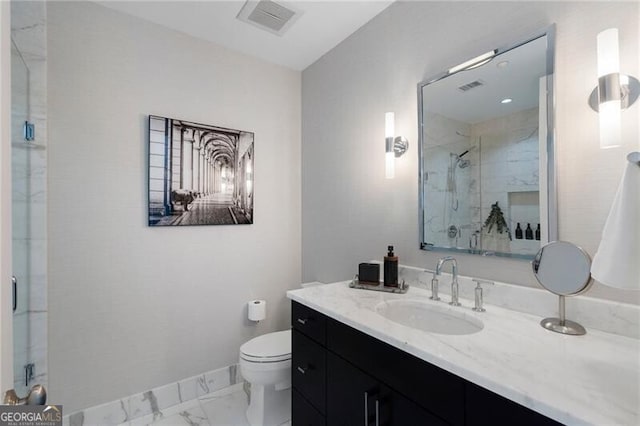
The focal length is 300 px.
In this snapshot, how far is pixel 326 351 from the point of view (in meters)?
1.32

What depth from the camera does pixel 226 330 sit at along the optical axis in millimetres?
2242

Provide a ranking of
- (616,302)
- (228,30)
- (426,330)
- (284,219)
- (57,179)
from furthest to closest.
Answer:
(284,219), (228,30), (57,179), (426,330), (616,302)

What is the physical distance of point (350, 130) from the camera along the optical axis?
6.91 ft

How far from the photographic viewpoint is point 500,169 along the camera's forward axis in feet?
4.30

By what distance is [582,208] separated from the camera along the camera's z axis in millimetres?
1086

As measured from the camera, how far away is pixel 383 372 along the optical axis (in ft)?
3.40

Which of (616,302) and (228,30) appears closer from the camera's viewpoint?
(616,302)

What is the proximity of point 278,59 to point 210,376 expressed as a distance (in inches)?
96.5

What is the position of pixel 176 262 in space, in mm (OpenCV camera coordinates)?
(-972, 335, 2049)

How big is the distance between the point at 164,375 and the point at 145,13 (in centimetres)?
233

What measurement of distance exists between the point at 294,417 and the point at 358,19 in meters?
2.36

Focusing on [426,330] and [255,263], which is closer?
[426,330]

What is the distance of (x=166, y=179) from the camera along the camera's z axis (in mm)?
1986

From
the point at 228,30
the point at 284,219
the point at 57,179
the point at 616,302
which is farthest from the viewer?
the point at 284,219

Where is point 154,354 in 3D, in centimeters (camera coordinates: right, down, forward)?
(-108, 92, 197)

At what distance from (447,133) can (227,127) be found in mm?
1528

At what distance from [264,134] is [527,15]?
1763 millimetres

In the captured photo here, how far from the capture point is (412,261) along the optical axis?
1.68m

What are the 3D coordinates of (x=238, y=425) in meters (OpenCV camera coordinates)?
(-0.50, 1.29, 1.84)

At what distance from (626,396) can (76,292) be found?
2335 mm

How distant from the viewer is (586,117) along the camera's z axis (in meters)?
1.08

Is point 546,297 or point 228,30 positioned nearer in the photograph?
point 546,297
